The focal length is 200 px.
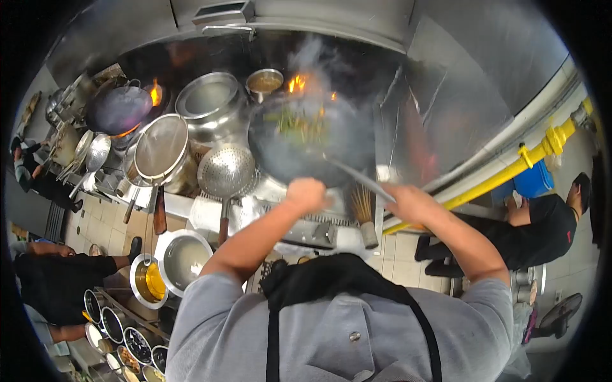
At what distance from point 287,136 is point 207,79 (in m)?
0.504

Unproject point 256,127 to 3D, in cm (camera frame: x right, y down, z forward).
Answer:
(-16.5, -23.6, 60.9)

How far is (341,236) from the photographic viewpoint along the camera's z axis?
25.80 inches

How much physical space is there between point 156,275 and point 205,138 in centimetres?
74.8

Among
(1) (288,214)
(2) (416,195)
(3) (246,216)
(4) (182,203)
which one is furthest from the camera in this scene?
(4) (182,203)

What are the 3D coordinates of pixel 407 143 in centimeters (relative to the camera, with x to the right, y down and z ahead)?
(36.5, -19.9, 61.8)

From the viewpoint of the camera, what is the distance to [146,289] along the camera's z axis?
0.665 m

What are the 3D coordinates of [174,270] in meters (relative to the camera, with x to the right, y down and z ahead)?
(-0.571, 0.311, 0.663)

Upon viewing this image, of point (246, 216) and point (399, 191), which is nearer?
point (399, 191)

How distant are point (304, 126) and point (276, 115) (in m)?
0.122

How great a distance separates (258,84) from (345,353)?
3.455 ft

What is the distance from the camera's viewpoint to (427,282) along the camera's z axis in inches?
53.40

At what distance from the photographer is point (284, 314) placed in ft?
0.648

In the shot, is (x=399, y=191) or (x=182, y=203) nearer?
(x=399, y=191)

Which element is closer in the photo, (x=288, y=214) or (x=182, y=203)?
(x=288, y=214)

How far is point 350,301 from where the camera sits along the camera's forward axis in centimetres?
23.0

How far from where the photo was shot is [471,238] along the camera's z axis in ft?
0.861

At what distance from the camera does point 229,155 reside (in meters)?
0.750

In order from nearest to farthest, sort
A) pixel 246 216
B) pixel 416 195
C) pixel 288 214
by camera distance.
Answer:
pixel 416 195, pixel 288 214, pixel 246 216

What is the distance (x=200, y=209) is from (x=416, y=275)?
1.597 metres

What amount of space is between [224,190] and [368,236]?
0.565m

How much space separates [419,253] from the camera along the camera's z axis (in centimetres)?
140.2

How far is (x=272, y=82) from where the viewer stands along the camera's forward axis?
84.2 centimetres
